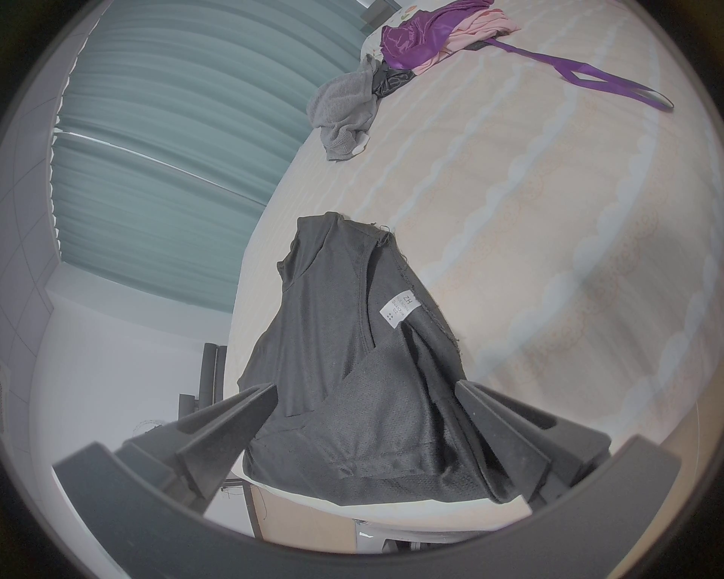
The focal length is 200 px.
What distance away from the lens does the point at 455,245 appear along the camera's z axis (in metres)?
0.141

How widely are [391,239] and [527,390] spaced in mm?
165

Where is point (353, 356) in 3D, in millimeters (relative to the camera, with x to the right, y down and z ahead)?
(-7, 65, 184)

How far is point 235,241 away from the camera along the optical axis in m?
1.665

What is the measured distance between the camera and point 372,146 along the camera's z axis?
0.938 feet

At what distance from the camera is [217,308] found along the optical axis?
2247 millimetres

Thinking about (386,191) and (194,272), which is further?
(194,272)

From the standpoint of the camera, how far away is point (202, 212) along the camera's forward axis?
4.393 ft

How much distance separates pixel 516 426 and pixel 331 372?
0.184 meters

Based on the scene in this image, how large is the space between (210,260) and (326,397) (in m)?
2.211

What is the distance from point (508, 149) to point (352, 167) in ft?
0.864

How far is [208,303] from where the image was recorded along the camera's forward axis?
2.121 metres

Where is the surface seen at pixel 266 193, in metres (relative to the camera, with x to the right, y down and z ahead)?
(-0.790, -0.787, 1.422)

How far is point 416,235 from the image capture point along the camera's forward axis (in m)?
0.173

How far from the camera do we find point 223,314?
7.533ft

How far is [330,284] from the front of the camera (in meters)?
0.247

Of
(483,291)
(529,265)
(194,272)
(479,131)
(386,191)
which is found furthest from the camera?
(194,272)

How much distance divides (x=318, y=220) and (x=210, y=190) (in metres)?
1.622

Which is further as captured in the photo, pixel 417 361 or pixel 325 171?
pixel 325 171

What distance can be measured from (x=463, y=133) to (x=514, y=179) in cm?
8.9

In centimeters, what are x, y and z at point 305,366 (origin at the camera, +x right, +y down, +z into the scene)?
(-7.5, 10.3, 24.4)

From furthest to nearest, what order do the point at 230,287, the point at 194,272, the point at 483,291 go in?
the point at 230,287 > the point at 194,272 > the point at 483,291

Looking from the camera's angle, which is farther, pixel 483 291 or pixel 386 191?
pixel 386 191
